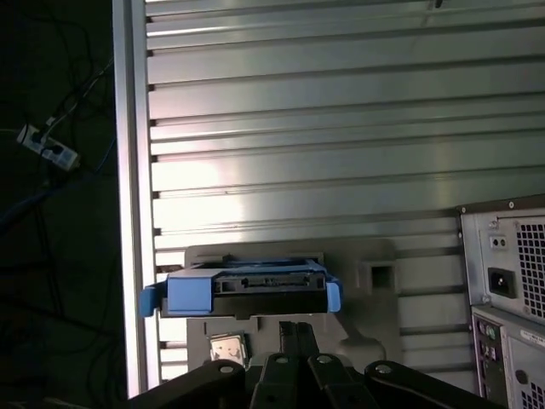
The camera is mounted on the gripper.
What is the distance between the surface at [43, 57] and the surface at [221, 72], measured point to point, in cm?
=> Looks like 123.6 centimetres.
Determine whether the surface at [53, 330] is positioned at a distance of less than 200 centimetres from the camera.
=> yes
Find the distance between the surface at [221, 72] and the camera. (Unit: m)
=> Looks like 0.369 metres.
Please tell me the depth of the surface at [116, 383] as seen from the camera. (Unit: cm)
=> 116.5 centimetres, roughly.
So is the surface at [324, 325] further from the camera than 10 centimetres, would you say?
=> yes
